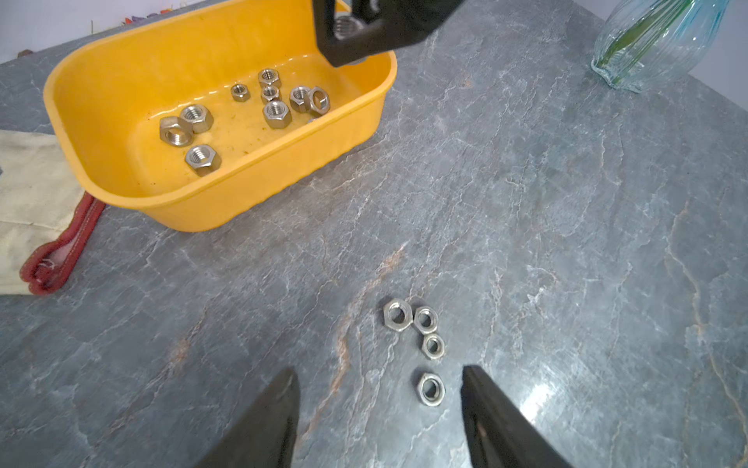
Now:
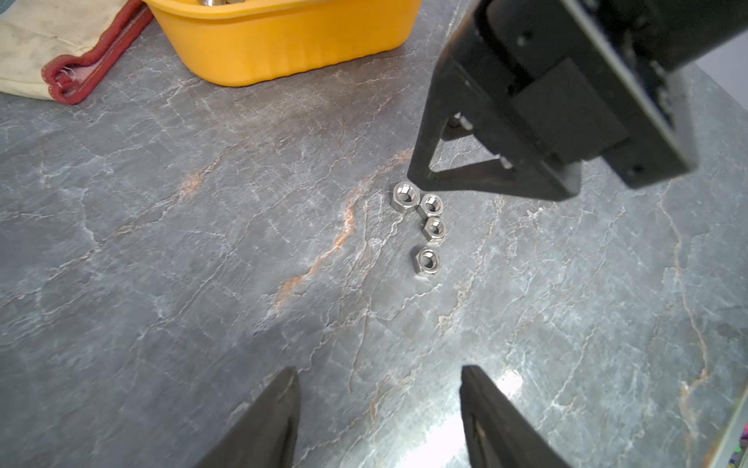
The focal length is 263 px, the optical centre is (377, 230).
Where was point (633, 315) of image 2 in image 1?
[659, 397]
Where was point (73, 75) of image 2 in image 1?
[51, 264]
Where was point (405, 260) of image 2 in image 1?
[406, 390]
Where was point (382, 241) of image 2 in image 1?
[380, 372]
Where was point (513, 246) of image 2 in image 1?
[518, 343]
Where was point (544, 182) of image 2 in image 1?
moved
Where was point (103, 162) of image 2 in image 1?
[90, 349]
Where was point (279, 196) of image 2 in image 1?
[268, 344]
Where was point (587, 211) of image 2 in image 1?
[591, 279]
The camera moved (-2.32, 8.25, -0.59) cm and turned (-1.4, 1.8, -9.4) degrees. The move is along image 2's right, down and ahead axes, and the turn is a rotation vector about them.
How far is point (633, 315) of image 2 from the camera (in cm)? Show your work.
Match in image 1: (659, 397)
Lens distortion: small, but non-square pixels can throw off triangulation
Depth ~ 21.7 cm
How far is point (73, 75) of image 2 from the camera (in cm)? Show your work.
Match in image 1: (51, 264)
Lens distortion: small, but non-square pixels can throw off triangulation
Depth ~ 18.7 cm
